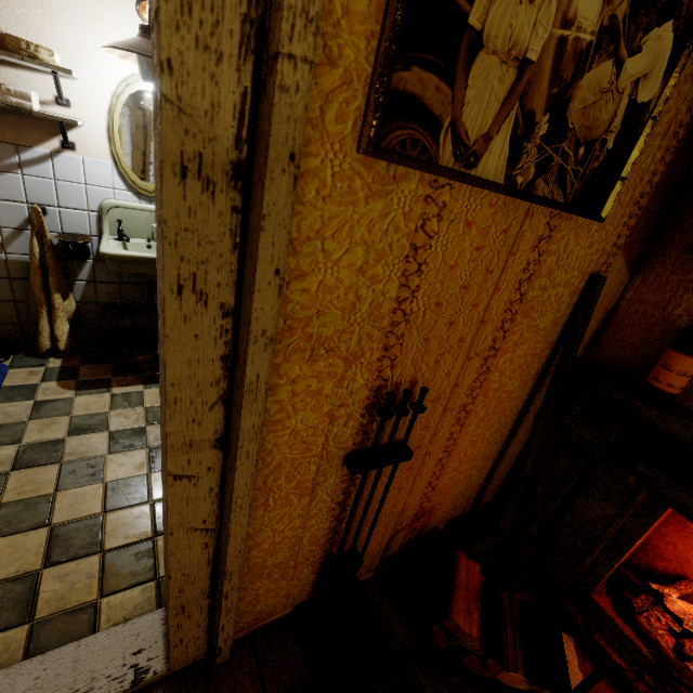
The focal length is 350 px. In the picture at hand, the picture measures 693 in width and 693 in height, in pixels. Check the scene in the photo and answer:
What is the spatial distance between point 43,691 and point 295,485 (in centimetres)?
110

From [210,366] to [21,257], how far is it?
9.42 feet

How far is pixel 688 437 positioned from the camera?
1.21 meters

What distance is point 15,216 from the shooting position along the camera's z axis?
2441mm

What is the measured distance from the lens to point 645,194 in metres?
1.25

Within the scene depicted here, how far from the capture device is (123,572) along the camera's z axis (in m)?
1.54

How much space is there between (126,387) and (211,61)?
8.72 feet

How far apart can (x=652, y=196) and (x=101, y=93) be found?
320cm

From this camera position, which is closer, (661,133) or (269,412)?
(269,412)

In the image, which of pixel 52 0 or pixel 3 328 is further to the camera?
pixel 3 328

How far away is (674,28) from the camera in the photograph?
3.00 ft

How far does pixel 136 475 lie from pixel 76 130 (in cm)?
235

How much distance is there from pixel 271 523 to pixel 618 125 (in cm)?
160

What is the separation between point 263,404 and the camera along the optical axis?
81 centimetres

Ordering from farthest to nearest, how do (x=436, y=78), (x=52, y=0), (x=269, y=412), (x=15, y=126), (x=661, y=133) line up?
1. (x=15, y=126)
2. (x=52, y=0)
3. (x=661, y=133)
4. (x=269, y=412)
5. (x=436, y=78)

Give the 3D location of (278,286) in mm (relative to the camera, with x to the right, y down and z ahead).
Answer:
(-134, -119, 688)

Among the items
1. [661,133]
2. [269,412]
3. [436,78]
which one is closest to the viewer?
[436,78]

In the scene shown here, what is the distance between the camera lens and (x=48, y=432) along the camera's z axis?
2.10 metres

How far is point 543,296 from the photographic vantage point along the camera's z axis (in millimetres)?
1250

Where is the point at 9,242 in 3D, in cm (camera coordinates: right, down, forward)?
(-242, -75, 249)

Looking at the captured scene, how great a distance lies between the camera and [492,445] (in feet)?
5.50

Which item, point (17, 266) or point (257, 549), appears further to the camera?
point (17, 266)

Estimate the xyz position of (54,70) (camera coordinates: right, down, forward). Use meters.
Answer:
(-1.70, -1.61, 2.02)
